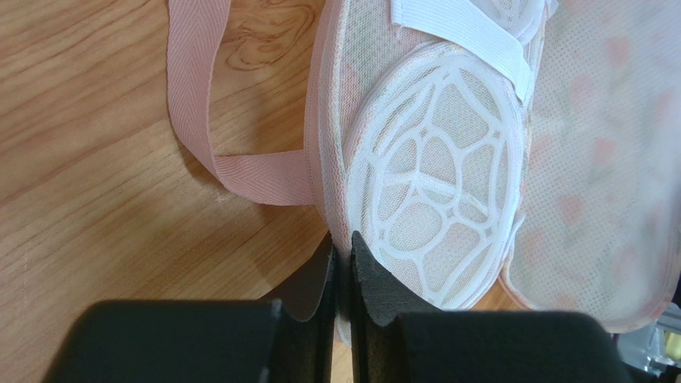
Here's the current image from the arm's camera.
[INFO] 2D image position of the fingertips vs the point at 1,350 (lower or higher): higher
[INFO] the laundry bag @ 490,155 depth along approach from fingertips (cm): 7
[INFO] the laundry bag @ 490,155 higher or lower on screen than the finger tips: higher
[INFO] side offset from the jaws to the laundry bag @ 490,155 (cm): right by 8
